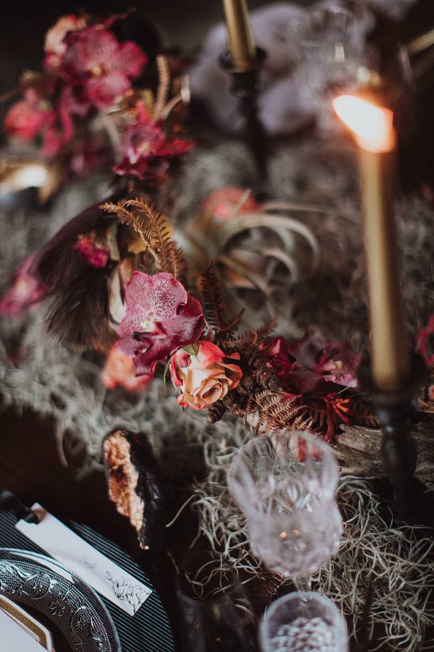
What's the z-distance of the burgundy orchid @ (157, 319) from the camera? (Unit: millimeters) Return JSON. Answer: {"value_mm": 706}
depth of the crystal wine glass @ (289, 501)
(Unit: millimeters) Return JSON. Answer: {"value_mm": 699}
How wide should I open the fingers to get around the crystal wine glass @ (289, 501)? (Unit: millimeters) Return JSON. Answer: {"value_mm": 66}
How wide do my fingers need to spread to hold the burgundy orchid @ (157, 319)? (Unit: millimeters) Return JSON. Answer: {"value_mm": 79}
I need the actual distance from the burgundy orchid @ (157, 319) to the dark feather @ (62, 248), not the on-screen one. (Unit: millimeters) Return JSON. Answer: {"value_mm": 139}
